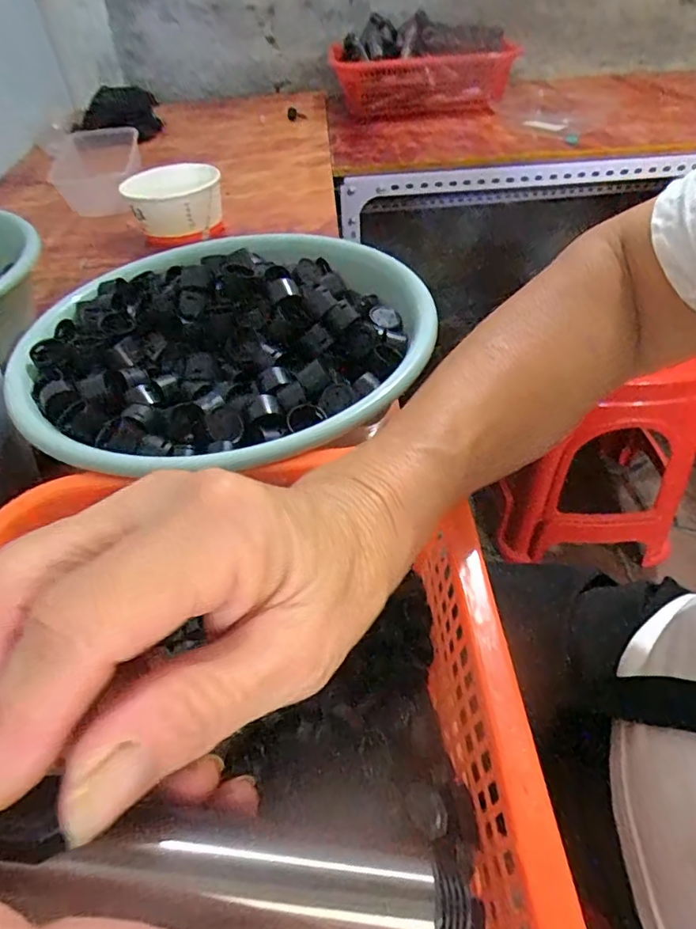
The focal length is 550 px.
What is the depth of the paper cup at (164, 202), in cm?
76.0
